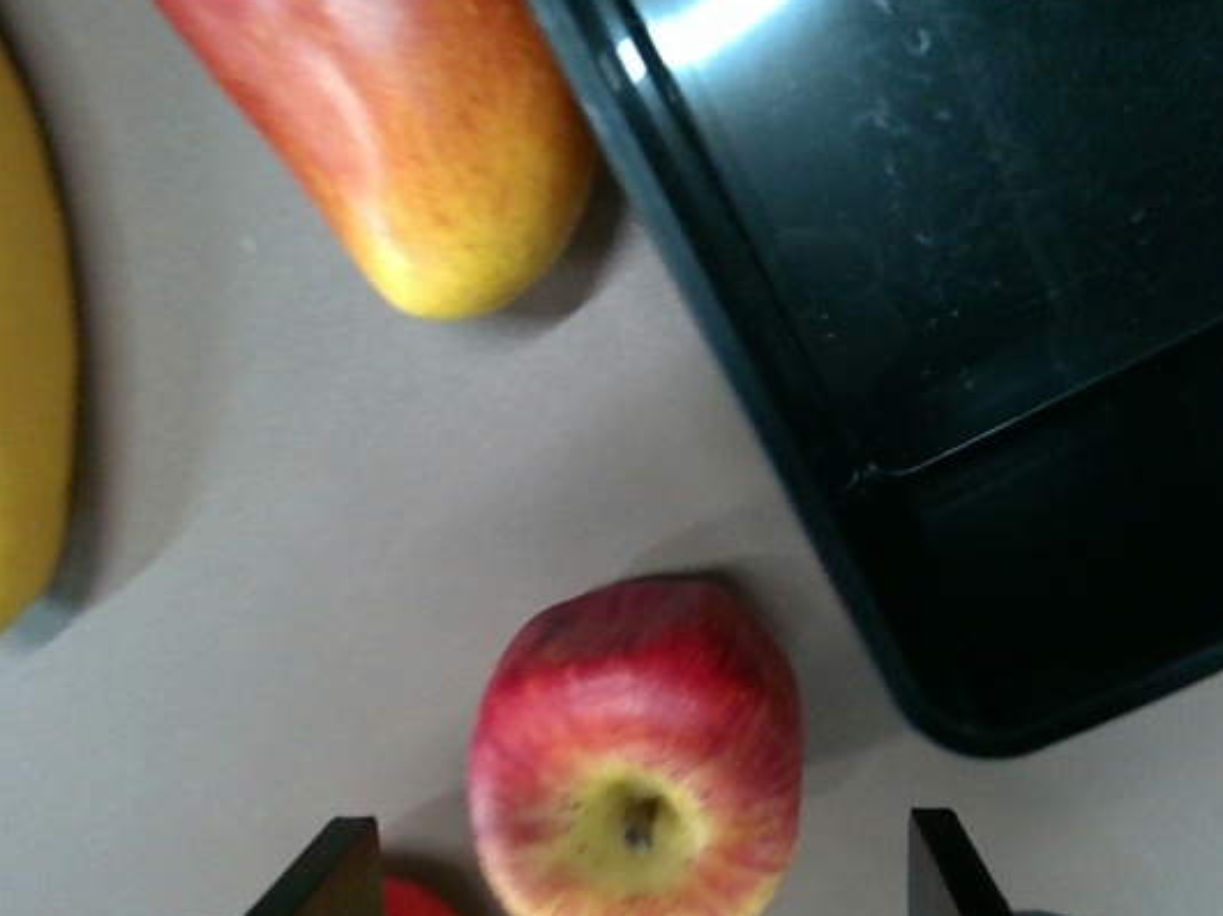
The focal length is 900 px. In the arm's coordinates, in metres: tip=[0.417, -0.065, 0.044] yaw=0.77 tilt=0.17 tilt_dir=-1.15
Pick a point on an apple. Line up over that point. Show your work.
Apple: at (633, 794)
Going straight down, the gripper lands at: (650, 832)
Offset right in the picture ≈ -0.002 m
Offset up in the picture ≈ 0.009 m
Picture right, in the arm's axes = (cos(yaw), sin(yaw)) = (cos(0.77), sin(0.77)) = (0.718, 0.696)
Picture up, in the arm's axes = (-sin(yaw), cos(yaw)) = (-0.696, 0.718)
Move = offset right × picture right + offset up × picture up = -0.002 × (0.718, 0.696) + 0.009 × (-0.696, 0.718) = (-0.008, 0.005) m
Target = tip + move = (0.417, -0.065) + (-0.008, 0.005) = (0.409, -0.060) m
Distance to move = √((-0.008)² + 0.005²) = 0.009 m
Lined up to begin with (within 0.02 m)? 0.009 < 0.02, so yes
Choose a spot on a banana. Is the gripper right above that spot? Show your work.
Banana: at (10, 321)
Going straight down, the gripper lands at: (650, 832)
Offset right in the picture ≈ -0.134 m
Offset up in the picture ≈ 0.093 m
Picture right, in the arm's axes = (cos(yaw), sin(yaw)) = (cos(0.77), sin(0.77)) = (0.718, 0.696)
Picture up, in the arm's axes = (-sin(yaw), cos(yaw)) = (-0.696, 0.718)
Move = offset right × picture right + offset up × picture up = -0.134 × (0.718, 0.696) + 0.093 × (-0.696, 0.718) = (-0.161, -0.026) m
Target = tip + move = (0.417, -0.065) + (-0.161, -0.026) = (0.256, -0.091) m
Distance to move = √((-0.161)² + (-0.026)²) = 0.163 m
Lined up (within 0.02 m)? 0.163 ≥ 0.02, so no
